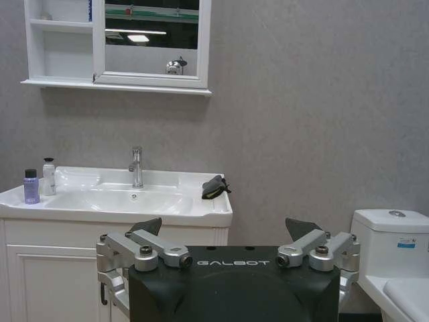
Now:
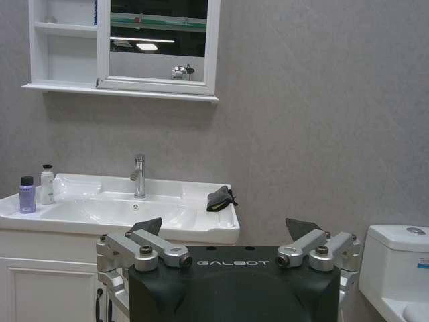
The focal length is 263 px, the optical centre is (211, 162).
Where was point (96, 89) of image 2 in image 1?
[92, 84]
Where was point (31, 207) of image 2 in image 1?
[35, 198]
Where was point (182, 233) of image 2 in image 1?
[179, 218]
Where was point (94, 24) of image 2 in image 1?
[89, 20]
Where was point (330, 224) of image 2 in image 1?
[319, 209]
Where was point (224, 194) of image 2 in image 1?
[218, 183]
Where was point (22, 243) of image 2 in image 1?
[29, 231]
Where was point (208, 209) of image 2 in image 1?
[203, 197]
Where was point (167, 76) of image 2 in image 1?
[161, 70]
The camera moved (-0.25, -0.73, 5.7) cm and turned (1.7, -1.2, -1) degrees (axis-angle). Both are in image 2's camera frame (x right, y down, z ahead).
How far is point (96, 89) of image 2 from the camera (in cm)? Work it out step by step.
In image 1: (92, 84)
Lens distortion: small
With the camera's turn undone = (92, 84) rotated by (-1.7, 1.2, 1) degrees = (101, 91)
Disparity in x = 101 - 96 = 5 px, too small to triangulate
Estimated depth ≈ 103.2 cm
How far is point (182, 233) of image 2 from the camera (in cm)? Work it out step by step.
In image 1: (179, 218)
Lens distortion: small
With the camera's turn undone = (179, 218) rotated by (-1.7, 1.2, 1) degrees = (183, 226)
Disparity in y = 226 - 233 = -7 px, too small to triangulate
Estimated depth ≈ 74.7 cm
